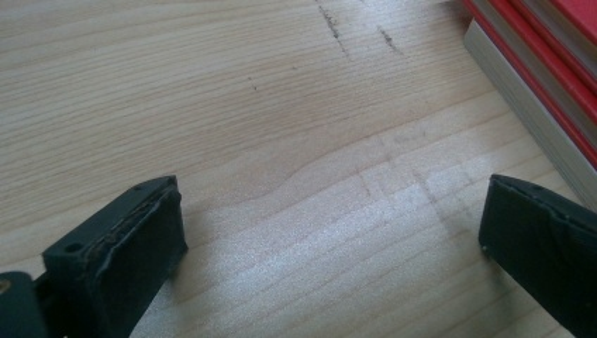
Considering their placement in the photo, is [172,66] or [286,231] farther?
[172,66]

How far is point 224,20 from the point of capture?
14.2 cm

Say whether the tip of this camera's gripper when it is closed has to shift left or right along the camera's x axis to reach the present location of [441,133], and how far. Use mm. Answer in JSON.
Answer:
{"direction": "right", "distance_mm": 44}

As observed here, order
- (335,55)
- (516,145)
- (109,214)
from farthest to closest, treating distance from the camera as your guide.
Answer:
(335,55)
(516,145)
(109,214)

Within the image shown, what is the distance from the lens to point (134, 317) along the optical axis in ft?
0.213

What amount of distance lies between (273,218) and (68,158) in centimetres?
8.0

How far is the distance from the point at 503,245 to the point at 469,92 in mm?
70

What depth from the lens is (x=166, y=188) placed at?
79 millimetres

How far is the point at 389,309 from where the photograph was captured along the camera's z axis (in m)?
0.088

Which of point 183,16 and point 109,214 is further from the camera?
point 183,16

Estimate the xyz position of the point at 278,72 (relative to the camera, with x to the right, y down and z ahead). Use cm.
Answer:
(-0.9, -4.0, 12.8)

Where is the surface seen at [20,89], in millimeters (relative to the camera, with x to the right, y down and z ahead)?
(-115, -33, 126)

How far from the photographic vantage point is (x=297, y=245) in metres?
0.096

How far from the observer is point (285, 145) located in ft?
0.368

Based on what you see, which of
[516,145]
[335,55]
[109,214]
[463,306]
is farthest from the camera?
[335,55]

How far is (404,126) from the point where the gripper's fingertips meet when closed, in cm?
3.9

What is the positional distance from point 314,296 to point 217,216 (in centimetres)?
4.0

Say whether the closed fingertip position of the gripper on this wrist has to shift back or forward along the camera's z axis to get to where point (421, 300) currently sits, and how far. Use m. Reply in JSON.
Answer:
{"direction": "back", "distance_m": 0.025}

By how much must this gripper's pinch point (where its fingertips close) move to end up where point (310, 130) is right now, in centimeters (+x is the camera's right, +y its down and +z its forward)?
(-0.5, -2.2, 0.2)

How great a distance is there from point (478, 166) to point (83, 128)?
14.7 centimetres

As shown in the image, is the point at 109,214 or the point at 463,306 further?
the point at 463,306

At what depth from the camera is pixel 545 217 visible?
65mm

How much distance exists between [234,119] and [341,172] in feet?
0.151

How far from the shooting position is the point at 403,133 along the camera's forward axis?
11.4 cm

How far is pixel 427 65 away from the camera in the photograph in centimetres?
12.9

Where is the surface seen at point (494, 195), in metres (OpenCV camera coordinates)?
(0.051, 0.007, 0.079)

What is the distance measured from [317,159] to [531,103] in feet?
0.262
